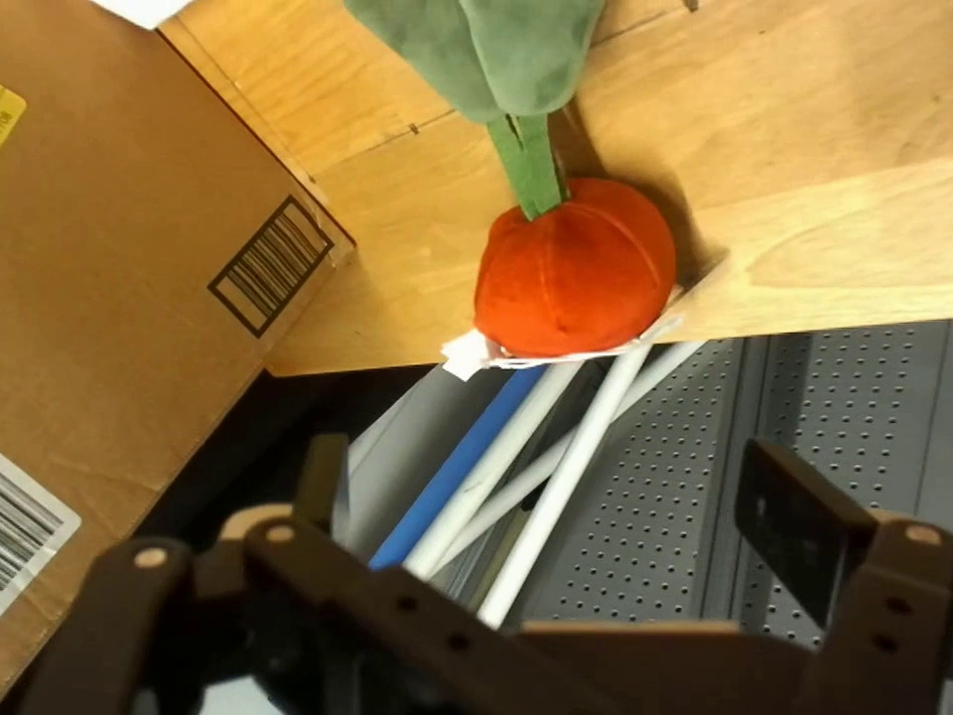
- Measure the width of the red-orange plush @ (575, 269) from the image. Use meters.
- Around 0.079 m, I'd say.
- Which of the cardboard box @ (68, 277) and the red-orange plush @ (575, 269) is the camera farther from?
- The cardboard box, by depth.
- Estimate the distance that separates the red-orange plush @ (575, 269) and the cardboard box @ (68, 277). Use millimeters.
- I get 226 mm.
